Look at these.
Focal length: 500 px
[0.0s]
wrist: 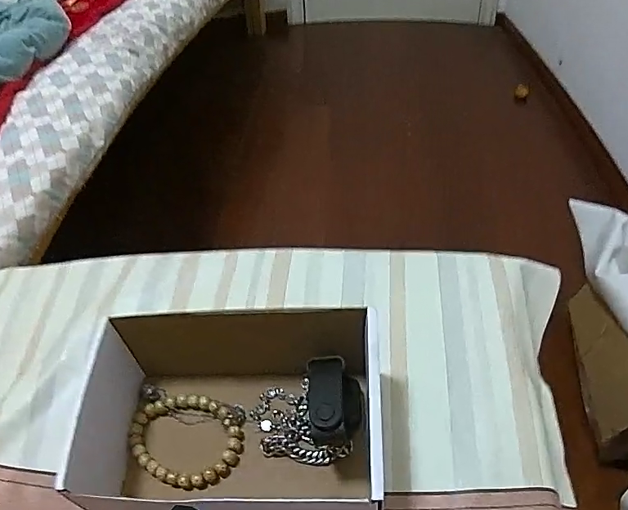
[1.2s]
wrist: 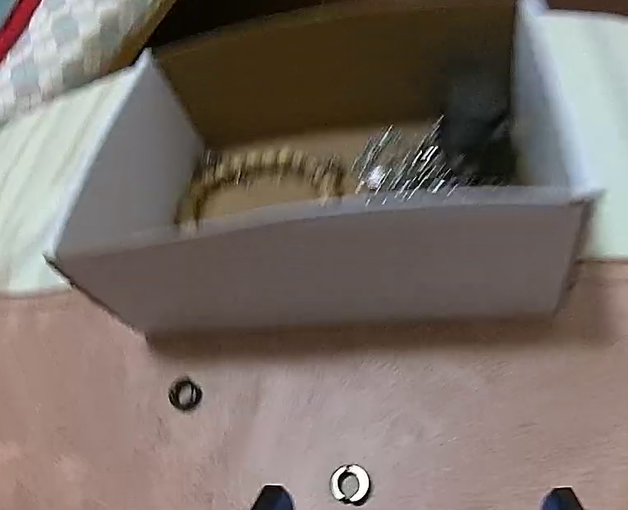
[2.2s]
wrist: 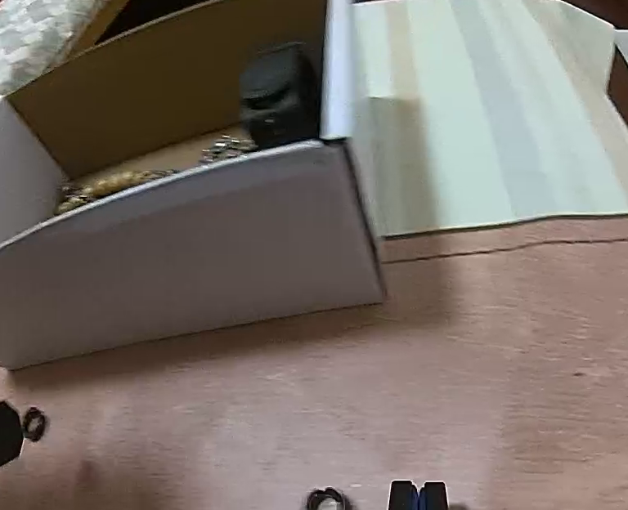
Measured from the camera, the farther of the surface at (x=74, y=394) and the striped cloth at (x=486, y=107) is the striped cloth at (x=486, y=107).
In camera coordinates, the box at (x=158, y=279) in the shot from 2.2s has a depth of 15.1 cm.
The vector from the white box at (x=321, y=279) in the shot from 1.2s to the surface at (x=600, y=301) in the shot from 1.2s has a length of 10.6 cm.
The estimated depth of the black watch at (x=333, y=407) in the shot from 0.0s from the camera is 26.7 cm.
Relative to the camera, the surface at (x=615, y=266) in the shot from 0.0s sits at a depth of 70.9 cm.
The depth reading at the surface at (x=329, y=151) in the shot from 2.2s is 11.3 cm.
